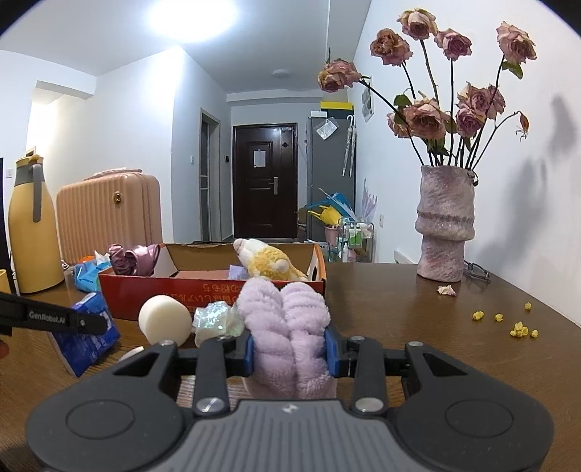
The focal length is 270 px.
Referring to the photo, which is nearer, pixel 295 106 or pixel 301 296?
pixel 301 296

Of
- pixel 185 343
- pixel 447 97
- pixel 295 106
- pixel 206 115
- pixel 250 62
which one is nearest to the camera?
pixel 185 343

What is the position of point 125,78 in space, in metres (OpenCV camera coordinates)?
(-2.072, -2.284, 2.296)

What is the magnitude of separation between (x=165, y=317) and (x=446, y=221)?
511 mm

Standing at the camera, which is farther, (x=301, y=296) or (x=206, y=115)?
(x=206, y=115)

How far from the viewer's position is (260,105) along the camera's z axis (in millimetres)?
4325

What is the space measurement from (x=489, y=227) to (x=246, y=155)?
4.667 m

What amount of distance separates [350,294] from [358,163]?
8.514 feet

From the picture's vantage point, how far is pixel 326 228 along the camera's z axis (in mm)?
2792

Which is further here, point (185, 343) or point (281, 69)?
point (281, 69)

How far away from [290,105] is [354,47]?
2.262 metres

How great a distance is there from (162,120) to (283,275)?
2951mm

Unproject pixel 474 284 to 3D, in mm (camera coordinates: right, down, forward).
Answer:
(397, 49, 488)

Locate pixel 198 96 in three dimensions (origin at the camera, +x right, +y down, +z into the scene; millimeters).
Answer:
(-1251, -2231, 2984)

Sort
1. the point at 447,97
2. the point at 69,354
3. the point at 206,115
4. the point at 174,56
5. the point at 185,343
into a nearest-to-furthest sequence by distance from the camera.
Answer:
1. the point at 69,354
2. the point at 185,343
3. the point at 447,97
4. the point at 174,56
5. the point at 206,115

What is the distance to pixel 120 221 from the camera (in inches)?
21.12

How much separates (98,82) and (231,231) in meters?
3.580

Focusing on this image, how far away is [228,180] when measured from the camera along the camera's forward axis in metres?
4.642

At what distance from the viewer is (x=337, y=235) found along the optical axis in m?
2.518

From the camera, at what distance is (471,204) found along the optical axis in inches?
18.00

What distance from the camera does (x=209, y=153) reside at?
152.87 inches

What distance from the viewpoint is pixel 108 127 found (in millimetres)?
2460

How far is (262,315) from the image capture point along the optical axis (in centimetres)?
12.1
